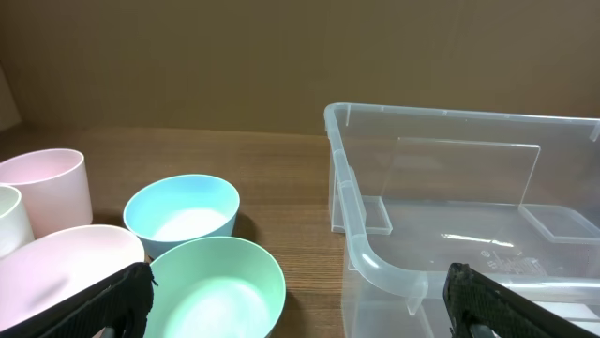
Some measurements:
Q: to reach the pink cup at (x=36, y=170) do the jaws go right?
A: Nope
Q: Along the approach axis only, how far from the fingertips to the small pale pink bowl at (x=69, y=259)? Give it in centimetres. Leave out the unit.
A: 14.8
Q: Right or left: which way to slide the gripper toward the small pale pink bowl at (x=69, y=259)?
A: left
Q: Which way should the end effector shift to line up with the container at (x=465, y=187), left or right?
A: right
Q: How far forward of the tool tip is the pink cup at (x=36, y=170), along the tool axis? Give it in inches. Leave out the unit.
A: 9.0
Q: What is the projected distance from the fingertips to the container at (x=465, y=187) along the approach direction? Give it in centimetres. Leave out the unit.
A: 29.6
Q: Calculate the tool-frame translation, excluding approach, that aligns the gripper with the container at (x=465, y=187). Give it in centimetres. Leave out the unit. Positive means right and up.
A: (22.8, -13.4)
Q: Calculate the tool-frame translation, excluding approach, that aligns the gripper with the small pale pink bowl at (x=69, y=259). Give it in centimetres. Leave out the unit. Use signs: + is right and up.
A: (-21.9, -13.1)
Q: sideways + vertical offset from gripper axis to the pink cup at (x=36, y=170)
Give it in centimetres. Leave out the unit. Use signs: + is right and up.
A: (-29.3, -7.5)
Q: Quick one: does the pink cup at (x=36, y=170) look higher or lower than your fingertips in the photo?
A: Higher
